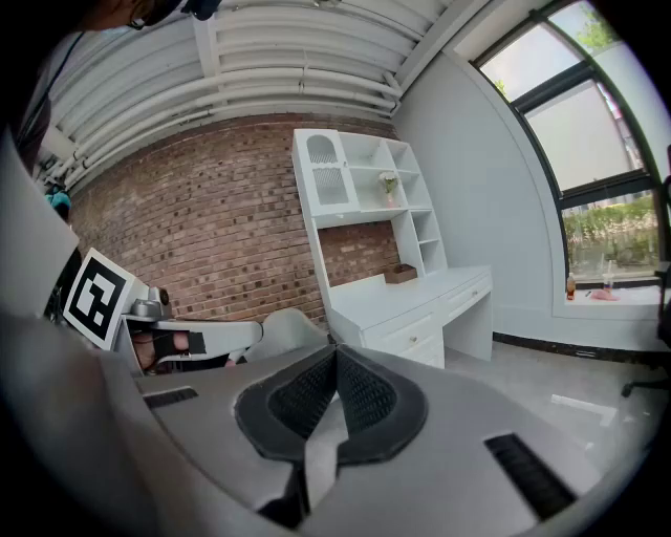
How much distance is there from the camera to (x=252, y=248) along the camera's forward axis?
3.315ft

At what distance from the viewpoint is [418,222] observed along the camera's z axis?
1.289 m

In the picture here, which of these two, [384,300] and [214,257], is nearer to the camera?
[384,300]

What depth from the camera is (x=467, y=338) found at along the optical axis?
99.6 centimetres

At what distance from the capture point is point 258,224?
1032 mm

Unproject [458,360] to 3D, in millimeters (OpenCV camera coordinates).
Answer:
(983, 758, 982)

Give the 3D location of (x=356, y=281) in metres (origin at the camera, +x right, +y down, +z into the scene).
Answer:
(0.143, 0.107, 1.142)

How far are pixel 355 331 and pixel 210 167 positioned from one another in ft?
5.061

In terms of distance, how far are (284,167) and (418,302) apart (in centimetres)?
131.7

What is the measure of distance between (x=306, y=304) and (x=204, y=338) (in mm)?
1011

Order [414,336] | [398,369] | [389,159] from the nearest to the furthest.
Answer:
[398,369] < [414,336] < [389,159]

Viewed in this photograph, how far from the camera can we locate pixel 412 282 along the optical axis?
1003mm

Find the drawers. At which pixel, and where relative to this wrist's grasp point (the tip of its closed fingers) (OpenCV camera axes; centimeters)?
(412,338), offset (29.5, 22.1, 43.7)

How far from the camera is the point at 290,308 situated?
0.971 meters

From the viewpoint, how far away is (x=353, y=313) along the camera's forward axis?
673 mm

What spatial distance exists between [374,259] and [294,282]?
0.672m

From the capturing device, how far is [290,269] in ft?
3.544

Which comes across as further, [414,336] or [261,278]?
[261,278]
